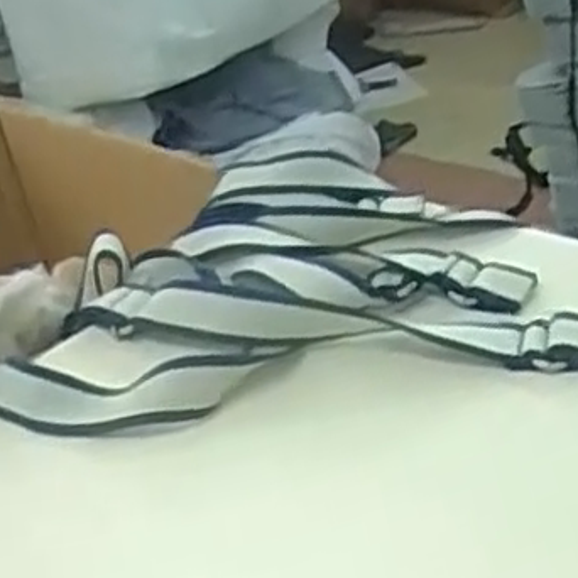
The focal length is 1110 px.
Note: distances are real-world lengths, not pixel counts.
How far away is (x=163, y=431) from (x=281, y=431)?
60mm

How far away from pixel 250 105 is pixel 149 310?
88.36 inches

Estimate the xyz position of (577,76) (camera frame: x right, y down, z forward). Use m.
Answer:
(0.538, -0.394, 2.014)

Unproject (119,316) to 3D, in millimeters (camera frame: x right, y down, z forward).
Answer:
(-100, 16, 668)

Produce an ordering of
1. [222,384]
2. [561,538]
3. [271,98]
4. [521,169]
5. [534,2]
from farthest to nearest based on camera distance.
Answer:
[271,98]
[521,169]
[534,2]
[222,384]
[561,538]

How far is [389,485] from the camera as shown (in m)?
0.55

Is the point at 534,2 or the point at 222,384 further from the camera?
the point at 534,2

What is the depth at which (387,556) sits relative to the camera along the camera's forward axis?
53.5 cm

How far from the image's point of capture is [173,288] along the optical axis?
658mm

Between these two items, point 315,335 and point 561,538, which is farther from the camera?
point 315,335

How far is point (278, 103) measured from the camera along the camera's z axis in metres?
2.84

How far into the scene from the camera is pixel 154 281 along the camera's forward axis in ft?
2.22

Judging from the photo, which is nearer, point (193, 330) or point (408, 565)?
point (408, 565)

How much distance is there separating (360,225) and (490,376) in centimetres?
16.8

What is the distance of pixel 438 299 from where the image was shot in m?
0.62

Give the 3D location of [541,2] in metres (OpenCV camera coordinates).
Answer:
(0.479, -0.542, 2.039)

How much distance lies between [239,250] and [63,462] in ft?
0.56

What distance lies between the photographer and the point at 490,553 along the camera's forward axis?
1.743 ft

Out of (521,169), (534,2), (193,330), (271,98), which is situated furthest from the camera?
(271,98)

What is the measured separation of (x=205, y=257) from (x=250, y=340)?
0.11m

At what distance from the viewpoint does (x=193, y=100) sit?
2834 millimetres

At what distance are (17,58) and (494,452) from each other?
2.31 metres

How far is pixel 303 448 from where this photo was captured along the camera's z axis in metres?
0.56
